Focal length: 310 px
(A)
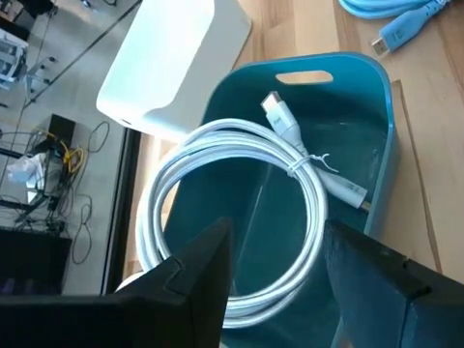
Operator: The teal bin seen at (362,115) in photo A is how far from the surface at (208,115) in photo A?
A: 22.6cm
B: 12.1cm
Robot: B
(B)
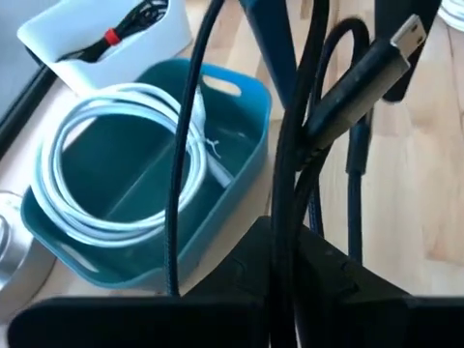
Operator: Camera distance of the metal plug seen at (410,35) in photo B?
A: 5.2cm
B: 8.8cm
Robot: B
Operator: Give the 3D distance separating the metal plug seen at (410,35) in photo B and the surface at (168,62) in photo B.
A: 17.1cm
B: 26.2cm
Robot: B
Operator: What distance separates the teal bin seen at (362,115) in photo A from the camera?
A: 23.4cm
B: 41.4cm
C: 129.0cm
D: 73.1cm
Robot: A
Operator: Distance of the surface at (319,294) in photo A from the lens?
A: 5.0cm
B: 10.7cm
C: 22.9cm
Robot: C
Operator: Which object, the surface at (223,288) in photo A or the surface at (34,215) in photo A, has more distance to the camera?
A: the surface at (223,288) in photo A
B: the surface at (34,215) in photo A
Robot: B
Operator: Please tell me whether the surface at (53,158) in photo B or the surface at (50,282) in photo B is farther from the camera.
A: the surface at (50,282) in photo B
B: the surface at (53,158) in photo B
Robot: A
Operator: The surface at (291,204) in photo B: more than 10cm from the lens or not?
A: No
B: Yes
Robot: A
